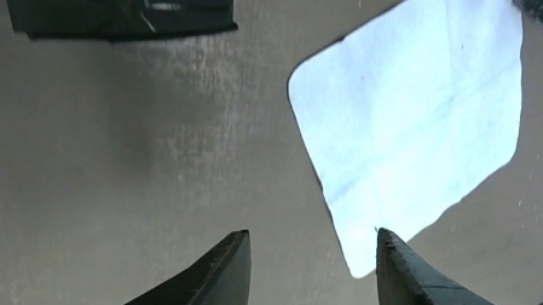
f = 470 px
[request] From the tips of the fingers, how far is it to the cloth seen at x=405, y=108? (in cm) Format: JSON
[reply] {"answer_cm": 10.4}
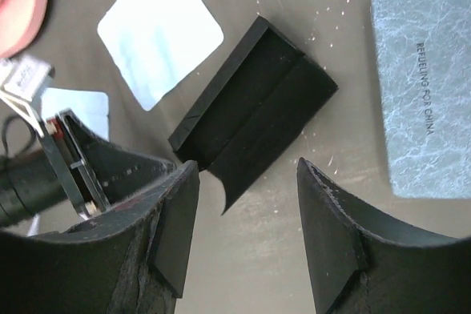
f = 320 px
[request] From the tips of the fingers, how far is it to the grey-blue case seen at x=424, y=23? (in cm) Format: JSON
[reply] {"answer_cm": 17.1}
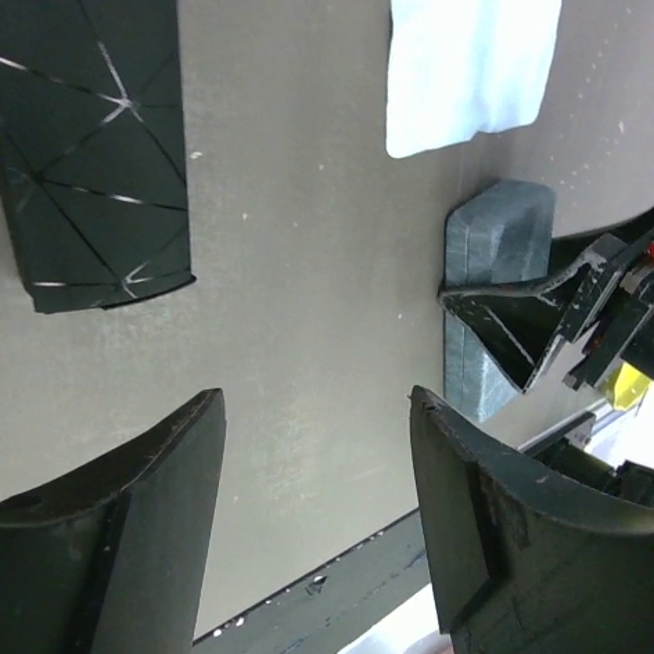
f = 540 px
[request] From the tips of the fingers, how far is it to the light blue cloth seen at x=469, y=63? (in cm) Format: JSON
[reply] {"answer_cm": 22.1}
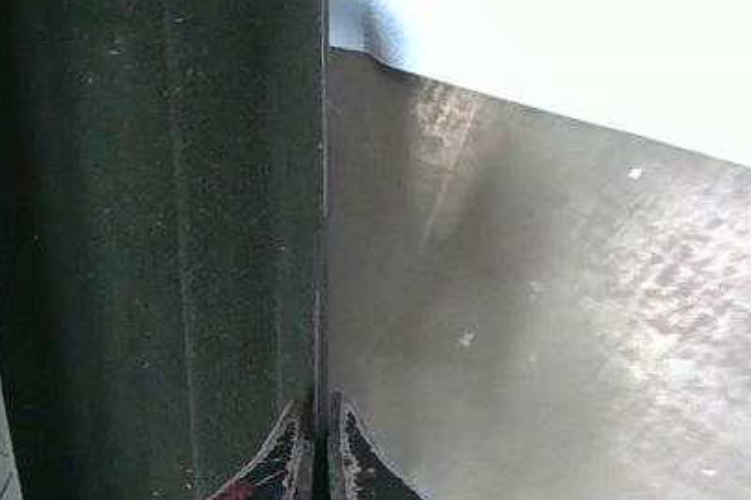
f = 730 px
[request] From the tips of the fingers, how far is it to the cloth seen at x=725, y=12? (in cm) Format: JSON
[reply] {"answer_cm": 10.5}
